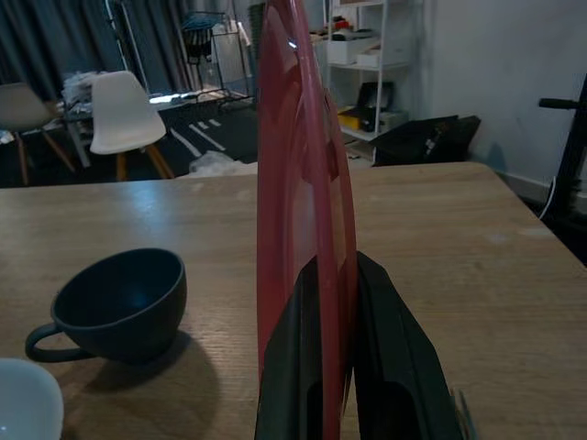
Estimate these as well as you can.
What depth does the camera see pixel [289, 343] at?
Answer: around 70 millimetres
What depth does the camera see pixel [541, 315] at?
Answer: around 279 millimetres
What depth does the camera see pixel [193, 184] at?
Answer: around 589 millimetres
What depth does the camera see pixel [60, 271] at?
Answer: around 407 millimetres
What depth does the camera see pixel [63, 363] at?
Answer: around 290 millimetres
